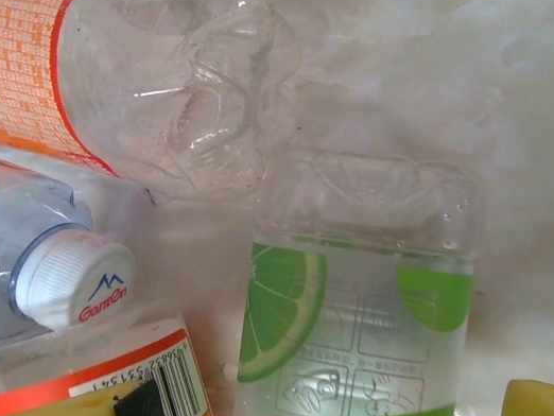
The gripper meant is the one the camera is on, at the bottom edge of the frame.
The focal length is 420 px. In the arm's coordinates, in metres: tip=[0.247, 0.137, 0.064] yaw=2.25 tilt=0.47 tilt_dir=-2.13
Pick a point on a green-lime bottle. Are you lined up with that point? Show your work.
Green-lime bottle: pixel (350, 334)
Spot straight below the gripper: (332, 400)
Gap right in the picture ≈ 0.005 m
Gap up in the picture ≈ 0.015 m
Picture right, in the arm's axes = (cos(yaw), sin(yaw)) = (cos(2.25), sin(2.25)) = (-0.628, 0.778)
Picture up, in the arm's axes = (-sin(yaw), cos(yaw)) = (-0.778, -0.628)
Move = gap right × picture right + gap up × picture up = 0.005 × (-0.628, 0.778) + 0.015 × (-0.778, -0.628) = (-0.015, -0.006) m
New position = tip + move = (0.247, 0.137) + (-0.015, -0.006) = (0.232, 0.131) m
Distance to move = √((-0.015)² + (-0.006)²) = 0.016 m
Lined up (within 0.02 m)? 0.016 < 0.02, so yes
